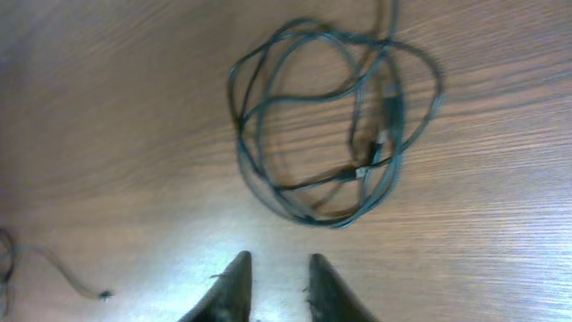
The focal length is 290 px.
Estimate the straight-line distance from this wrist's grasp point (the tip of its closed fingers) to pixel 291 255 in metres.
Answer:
0.20

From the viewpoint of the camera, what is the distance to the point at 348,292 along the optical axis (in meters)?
0.07

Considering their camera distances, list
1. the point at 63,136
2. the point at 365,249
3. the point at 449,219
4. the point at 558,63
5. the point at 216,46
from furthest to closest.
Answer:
1. the point at 63,136
2. the point at 216,46
3. the point at 365,249
4. the point at 449,219
5. the point at 558,63

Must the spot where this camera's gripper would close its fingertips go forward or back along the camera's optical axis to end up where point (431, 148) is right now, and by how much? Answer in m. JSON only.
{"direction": "forward", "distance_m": 0.117}

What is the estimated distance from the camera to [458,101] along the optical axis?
0.654ft

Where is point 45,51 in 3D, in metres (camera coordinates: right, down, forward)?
(-0.365, -0.167, 0.440)

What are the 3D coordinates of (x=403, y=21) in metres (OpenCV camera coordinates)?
(0.087, -0.100, 0.208)

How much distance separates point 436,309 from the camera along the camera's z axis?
227 mm

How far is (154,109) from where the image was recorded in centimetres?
34.4

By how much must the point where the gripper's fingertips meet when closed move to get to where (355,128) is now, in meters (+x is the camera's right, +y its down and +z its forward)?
(0.058, -0.061, 0.141)

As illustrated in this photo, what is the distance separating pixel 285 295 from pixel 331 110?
0.19 m

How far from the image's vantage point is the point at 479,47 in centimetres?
18.9

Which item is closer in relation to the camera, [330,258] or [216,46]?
[330,258]

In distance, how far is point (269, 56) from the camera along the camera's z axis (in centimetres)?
26.3

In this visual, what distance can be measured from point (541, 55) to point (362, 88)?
0.358 feet

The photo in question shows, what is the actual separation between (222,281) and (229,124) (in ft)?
0.77

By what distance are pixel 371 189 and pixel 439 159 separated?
5.5 centimetres

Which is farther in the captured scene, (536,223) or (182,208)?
(182,208)

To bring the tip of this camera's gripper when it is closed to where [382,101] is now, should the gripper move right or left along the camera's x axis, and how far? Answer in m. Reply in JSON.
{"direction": "right", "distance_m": 0.076}

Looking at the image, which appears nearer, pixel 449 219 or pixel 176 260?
pixel 449 219

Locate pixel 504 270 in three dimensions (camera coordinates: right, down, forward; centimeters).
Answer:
(15.5, 7.7, 20.1)

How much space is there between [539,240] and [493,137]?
0.242ft

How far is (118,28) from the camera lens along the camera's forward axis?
35.4cm

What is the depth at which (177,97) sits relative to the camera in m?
0.32

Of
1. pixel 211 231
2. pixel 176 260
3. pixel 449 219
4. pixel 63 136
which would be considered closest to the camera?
pixel 449 219

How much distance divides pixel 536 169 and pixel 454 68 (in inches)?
3.29

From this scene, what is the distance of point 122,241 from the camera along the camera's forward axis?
0.41 m
